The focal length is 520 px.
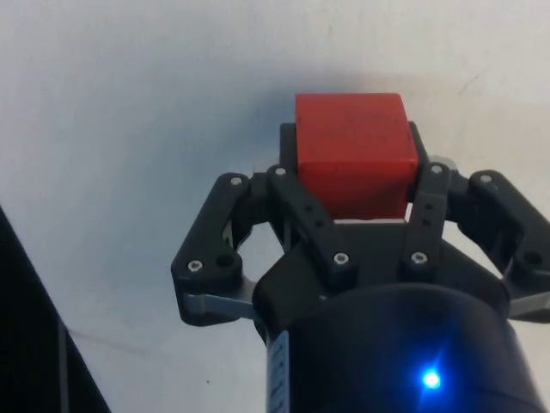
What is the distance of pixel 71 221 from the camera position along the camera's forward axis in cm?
38.2

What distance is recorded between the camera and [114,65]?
29.0cm

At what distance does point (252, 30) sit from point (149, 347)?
0.336 meters

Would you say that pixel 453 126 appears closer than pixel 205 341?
Yes

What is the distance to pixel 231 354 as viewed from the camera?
502mm

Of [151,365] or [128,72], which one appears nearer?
[128,72]

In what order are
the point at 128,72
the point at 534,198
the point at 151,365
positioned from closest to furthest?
the point at 128,72 < the point at 534,198 < the point at 151,365

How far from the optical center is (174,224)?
379 millimetres

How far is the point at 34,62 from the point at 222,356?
1.047 ft

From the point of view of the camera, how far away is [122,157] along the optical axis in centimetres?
33.7

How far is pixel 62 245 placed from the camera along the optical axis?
0.402m

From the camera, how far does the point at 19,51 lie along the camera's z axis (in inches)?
11.31

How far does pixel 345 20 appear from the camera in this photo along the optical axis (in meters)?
0.266

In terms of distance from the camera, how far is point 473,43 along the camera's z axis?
0.891 feet

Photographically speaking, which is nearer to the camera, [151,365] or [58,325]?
[58,325]

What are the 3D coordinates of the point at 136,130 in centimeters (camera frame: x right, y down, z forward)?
(-8.6, -5.2, 32.1)

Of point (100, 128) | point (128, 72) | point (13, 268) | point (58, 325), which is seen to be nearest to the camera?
point (128, 72)

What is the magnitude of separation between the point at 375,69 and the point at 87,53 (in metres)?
0.157

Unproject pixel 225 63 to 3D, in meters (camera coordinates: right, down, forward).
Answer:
(-0.028, -0.083, 0.286)

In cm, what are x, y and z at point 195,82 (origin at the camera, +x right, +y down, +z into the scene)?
(-4.6, -7.5, 29.5)

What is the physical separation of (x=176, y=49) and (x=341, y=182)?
14.1cm

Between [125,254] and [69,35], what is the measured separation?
7.00 inches

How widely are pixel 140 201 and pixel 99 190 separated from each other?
0.092 ft
